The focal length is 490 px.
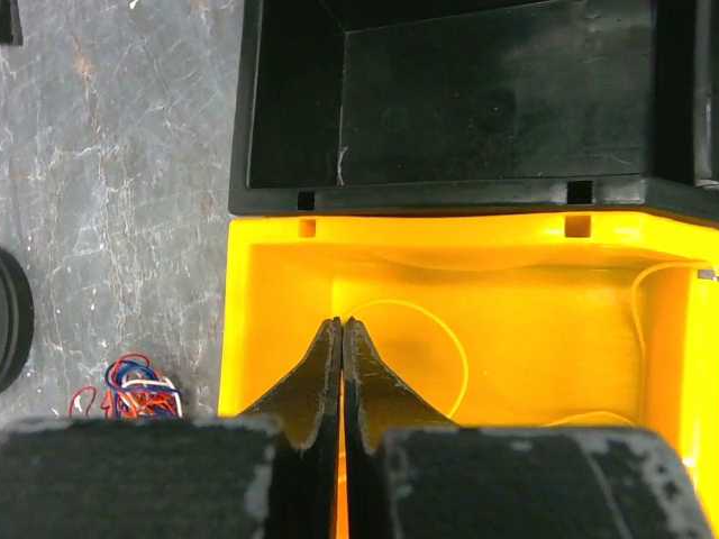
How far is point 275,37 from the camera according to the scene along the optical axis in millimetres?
196

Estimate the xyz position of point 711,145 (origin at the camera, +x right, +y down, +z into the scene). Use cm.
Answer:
(11.5, -4.1, 15.9)

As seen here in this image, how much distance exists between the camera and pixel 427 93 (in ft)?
0.782

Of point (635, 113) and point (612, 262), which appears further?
point (635, 113)

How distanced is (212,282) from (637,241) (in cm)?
22.0

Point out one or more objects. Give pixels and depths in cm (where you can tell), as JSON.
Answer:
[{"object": "thin yellow cable", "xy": [464, 364]}, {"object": "yellow bin", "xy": [243, 314], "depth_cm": 18.2}]

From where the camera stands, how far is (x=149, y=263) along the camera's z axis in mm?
301

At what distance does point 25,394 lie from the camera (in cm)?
33.7

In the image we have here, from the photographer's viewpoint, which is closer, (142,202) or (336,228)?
(336,228)

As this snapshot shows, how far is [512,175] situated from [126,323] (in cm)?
24.7

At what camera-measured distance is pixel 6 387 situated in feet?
1.122

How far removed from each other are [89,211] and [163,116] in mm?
85

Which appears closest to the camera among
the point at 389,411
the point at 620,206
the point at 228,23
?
the point at 389,411

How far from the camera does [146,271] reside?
30.2 centimetres

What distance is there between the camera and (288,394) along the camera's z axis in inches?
3.54

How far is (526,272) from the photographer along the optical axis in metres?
0.216

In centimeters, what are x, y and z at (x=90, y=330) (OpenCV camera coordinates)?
(-17.9, 4.1, 31.6)

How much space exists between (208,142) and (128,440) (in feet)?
0.921
